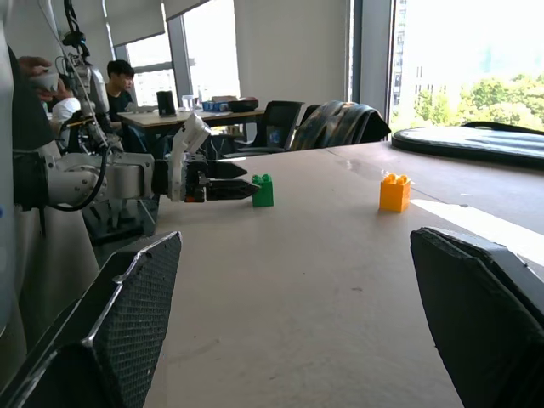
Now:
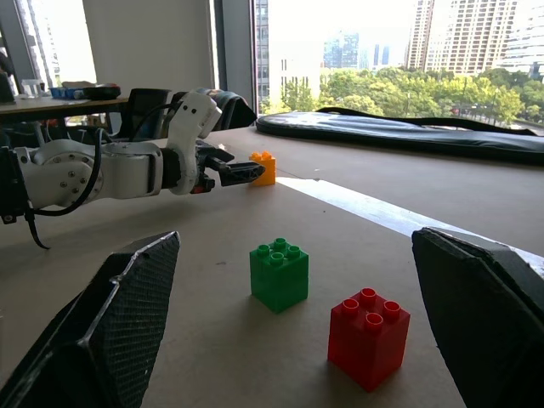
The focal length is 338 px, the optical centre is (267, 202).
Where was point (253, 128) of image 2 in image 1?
[387, 143]
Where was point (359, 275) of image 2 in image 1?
hidden
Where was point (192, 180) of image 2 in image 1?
moved
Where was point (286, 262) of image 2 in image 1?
hidden
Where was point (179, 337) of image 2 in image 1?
[316, 357]
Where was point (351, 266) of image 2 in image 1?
hidden
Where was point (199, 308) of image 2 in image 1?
[335, 330]
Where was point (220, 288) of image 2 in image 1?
[356, 313]
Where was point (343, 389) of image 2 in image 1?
out of view
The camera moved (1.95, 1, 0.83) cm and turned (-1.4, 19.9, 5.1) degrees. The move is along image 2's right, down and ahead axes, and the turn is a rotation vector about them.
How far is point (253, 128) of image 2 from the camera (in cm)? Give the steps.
Same point in image 1: (387, 143)
Lens distortion: small
Corrected for the turn = (387, 143) rotated by (1.4, -19.9, -5.1) degrees = (260, 133)
Disparity in x = 260 - 253 = 7 px, too small to triangulate
Depth by eye ≈ 85.6 cm
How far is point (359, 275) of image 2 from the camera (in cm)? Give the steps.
Same point in image 1: hidden, so can't triangulate
Depth by eye ≈ 27.4 cm
